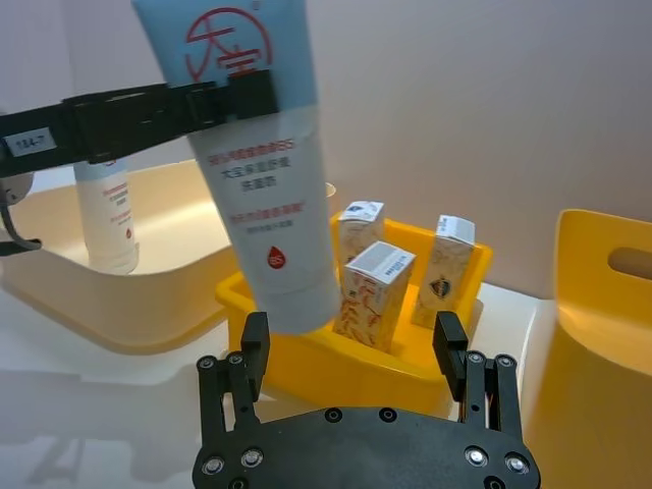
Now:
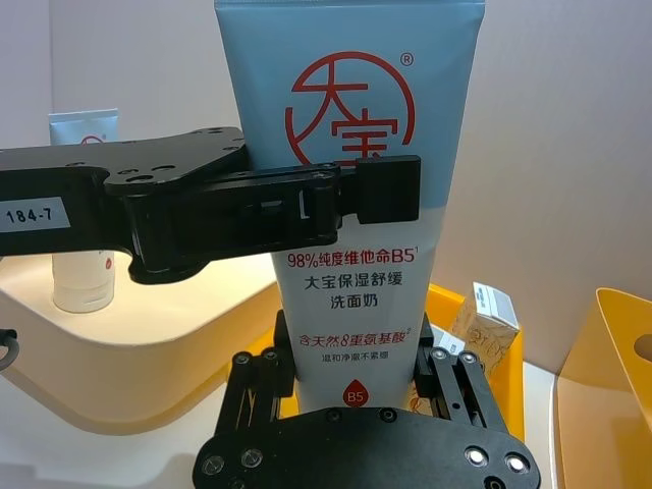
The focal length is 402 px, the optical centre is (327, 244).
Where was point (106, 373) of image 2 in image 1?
[122, 300]
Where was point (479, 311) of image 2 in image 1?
[438, 234]
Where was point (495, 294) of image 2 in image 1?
[458, 222]
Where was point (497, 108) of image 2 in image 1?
[453, 57]
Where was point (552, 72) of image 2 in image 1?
[497, 15]
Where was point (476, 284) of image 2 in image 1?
[442, 216]
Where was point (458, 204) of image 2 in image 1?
[432, 152]
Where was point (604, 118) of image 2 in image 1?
[550, 50]
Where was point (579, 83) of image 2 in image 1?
[522, 20]
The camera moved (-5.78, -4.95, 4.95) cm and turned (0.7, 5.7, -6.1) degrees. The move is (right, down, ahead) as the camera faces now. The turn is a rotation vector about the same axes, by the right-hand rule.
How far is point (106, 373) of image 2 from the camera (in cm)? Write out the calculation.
Match in image 1: (122, 300)
Lens distortion: small
Corrected for the turn = (122, 300) rotated by (-0.7, -5.7, 6.1) degrees = (63, 283)
Disparity in y = 283 - 373 = -90 px
Pixels from centre = 283 - 244 = 39 px
Depth = (focal length × move down - pixels from centre × move ahead) / disparity = (402 × (-4.95) - 39 × 4.95) / (-90) = (-1989.9 - 193.05) / (-90) = -2182.95 / (-90) = 24.3 cm
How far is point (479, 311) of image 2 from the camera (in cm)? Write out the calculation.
Match in image 1: (438, 234)
Lens distortion: small
Corrected for the turn = (438, 234) rotated by (-0.7, -5.7, 6.1) degrees = (396, 249)
Disparity in x = 396 - 479 = -83 px
Pixels from centre = 396 - 327 = 69 px
Depth = (focal length × move right - pixels from centre × move ahead) / disparity = (402 × (-5.78) - 69 × 4.95) / (-83) = (-2323.56 - 341.55) / (-83) = -2665.11 / (-83) = 32.1 cm
